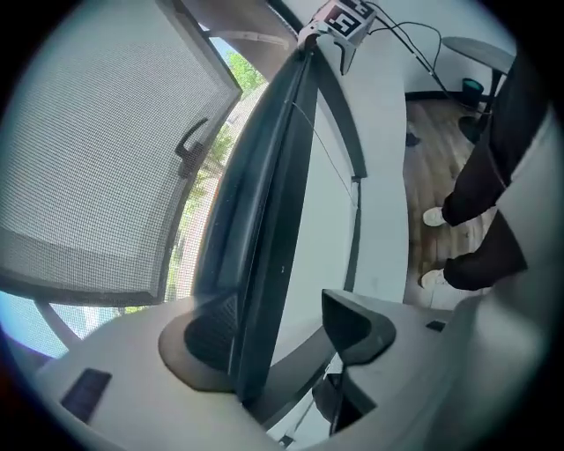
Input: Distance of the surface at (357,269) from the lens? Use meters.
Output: 0.735
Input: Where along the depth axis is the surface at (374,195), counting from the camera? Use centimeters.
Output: 78.8
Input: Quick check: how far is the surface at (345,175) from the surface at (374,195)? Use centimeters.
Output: 28.3
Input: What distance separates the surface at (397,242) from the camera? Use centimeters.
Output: 64.1
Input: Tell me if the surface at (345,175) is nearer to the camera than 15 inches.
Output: No.
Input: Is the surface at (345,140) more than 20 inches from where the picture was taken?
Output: Yes.
